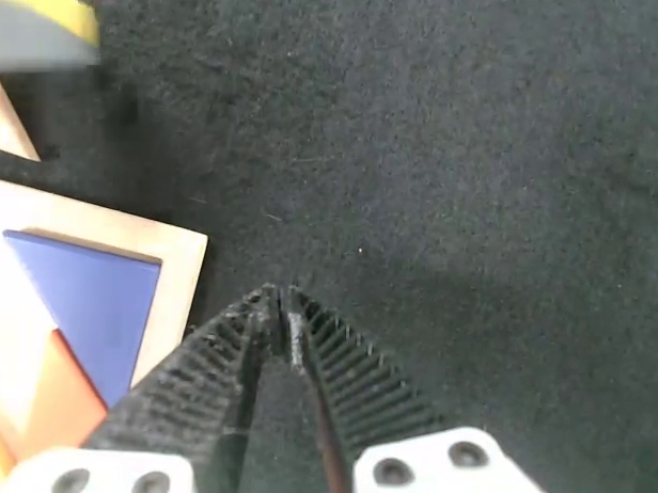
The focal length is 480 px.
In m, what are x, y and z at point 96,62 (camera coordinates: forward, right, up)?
(0.154, -0.075, 0.059)

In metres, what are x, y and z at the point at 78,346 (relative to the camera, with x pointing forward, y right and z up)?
(0.148, -0.077, -0.031)

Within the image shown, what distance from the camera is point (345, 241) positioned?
160mm

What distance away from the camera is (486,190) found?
0.16 metres

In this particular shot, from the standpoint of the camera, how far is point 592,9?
16.3 centimetres

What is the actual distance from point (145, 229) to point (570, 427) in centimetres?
15.6

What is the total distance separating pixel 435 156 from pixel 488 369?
7.4cm

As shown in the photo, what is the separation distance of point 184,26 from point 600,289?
16.3cm

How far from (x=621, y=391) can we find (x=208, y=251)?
0.483 feet

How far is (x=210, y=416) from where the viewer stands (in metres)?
0.09

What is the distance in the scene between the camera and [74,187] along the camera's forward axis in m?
0.15

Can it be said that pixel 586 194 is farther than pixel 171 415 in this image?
Yes

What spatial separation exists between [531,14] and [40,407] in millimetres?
201

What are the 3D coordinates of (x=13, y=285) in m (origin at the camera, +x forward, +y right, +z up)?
(0.150, -0.098, -0.012)

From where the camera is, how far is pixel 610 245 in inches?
6.56

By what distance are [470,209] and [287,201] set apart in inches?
2.40

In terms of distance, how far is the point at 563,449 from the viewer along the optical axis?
0.17m

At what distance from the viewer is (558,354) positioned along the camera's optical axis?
167 mm

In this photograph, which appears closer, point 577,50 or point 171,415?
point 171,415

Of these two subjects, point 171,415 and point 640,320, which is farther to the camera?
point 640,320

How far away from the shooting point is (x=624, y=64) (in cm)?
16.5
